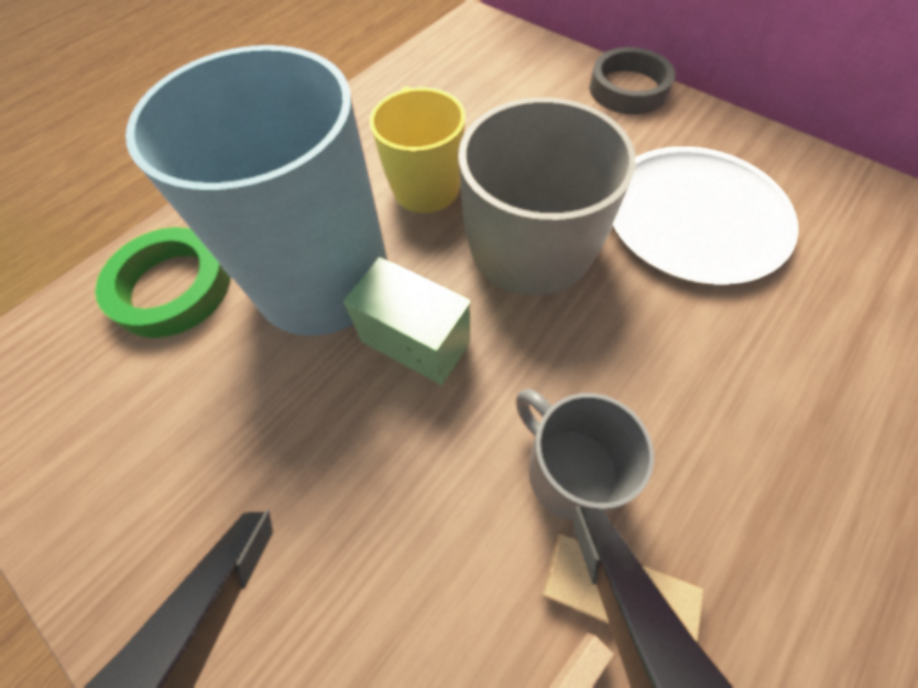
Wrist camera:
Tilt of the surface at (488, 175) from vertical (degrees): 4
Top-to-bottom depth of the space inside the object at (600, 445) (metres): 0.068
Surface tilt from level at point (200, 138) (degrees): 89
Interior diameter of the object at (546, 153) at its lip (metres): 0.126
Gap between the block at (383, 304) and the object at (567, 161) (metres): 0.056
